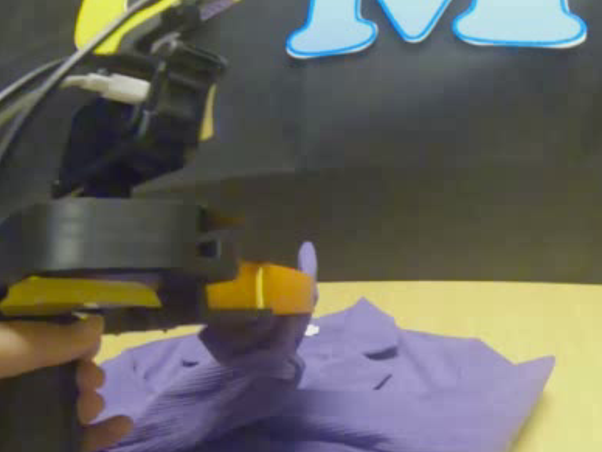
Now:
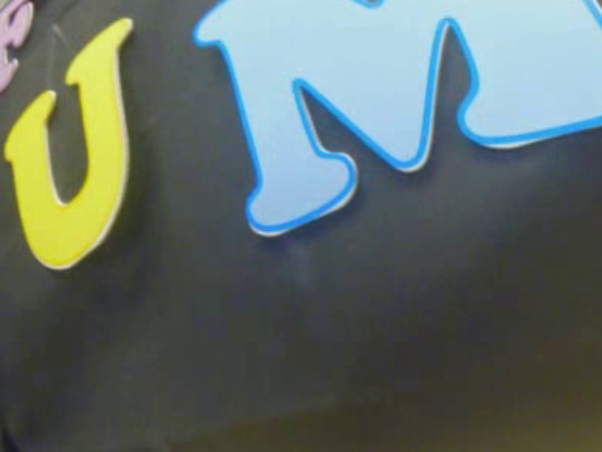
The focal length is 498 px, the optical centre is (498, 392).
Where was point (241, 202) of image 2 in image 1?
[286, 34]
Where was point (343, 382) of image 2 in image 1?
[305, 166]
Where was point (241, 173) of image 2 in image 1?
[295, 17]
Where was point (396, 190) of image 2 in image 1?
[396, 50]
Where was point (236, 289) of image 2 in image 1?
[253, 90]
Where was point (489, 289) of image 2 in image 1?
[428, 122]
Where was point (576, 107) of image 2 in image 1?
[524, 35]
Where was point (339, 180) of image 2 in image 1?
[362, 36]
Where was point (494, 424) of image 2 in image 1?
[398, 213]
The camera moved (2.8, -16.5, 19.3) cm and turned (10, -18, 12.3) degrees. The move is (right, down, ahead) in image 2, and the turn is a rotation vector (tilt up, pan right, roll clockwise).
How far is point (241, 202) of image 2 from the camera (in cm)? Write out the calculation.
Same point in image 1: (286, 34)
Lens distortion: too large to triangulate
Estimated depth ≈ 35.9 cm
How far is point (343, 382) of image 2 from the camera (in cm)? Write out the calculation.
Same point in image 1: (305, 166)
Lens distortion: too large to triangulate
Estimated depth ≈ 42.4 cm
